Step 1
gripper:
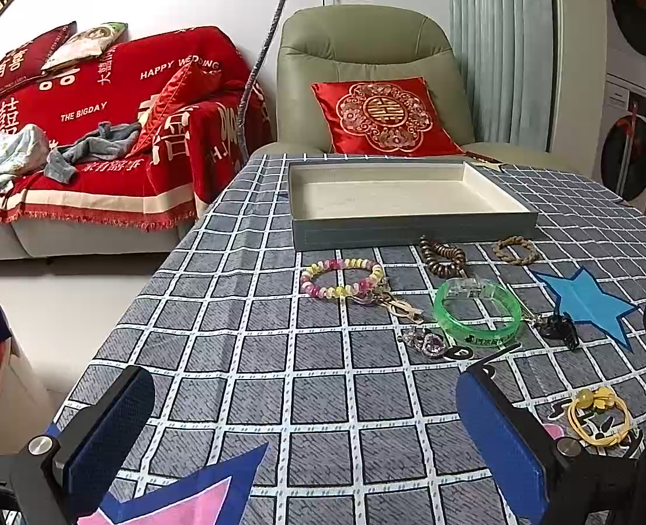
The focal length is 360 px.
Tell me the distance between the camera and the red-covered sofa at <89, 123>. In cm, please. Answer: 143.3 cm
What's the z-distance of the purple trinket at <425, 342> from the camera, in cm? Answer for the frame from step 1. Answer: 25.1 cm
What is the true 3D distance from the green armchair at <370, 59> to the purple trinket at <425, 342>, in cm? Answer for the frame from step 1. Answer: 131.1 cm
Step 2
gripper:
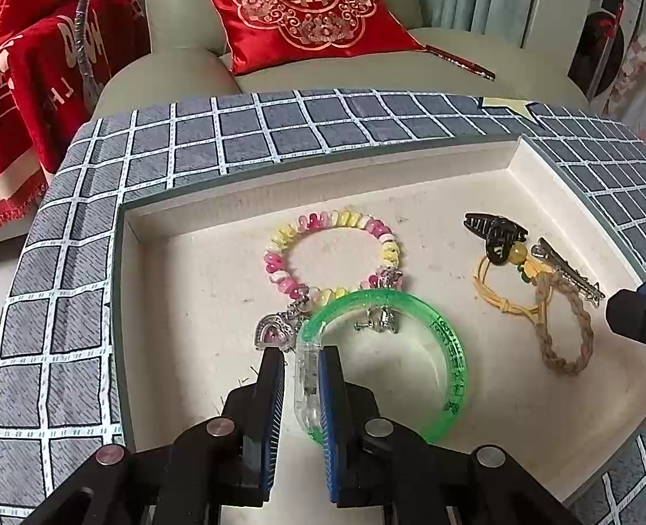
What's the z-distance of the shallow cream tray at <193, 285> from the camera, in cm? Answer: 18.1 cm
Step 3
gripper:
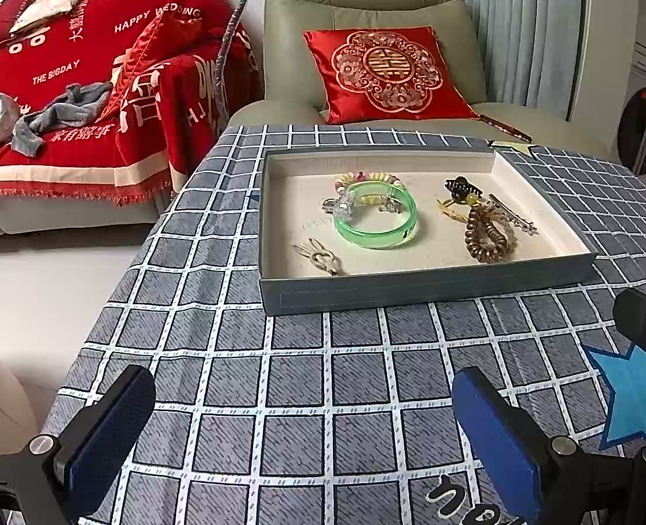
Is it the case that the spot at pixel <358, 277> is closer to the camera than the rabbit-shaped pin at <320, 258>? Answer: yes
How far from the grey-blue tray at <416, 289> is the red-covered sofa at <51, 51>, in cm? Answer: 187.2 cm
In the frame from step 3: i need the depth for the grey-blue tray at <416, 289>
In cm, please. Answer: 24.8 cm
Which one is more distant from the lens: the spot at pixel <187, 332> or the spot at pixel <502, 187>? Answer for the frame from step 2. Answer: the spot at pixel <502, 187>
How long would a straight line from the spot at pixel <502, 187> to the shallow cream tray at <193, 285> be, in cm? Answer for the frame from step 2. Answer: 23.0 cm
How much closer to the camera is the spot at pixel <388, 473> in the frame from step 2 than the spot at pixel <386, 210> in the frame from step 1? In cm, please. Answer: 38.0 cm
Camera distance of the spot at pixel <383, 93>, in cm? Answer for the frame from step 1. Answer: 111.4 cm
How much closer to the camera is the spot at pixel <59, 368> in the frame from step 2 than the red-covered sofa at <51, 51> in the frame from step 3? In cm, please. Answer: 95.5 cm
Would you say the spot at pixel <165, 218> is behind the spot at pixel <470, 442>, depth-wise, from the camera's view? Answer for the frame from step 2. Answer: yes
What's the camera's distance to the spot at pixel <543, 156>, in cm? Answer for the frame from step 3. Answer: 49.5 cm
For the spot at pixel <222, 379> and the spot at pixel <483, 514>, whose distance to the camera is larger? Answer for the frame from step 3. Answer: the spot at pixel <222, 379>
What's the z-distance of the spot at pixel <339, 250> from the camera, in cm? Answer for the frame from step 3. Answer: 30.2 cm
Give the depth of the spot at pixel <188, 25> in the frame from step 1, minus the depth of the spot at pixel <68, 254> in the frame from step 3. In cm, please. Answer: 38.4 cm
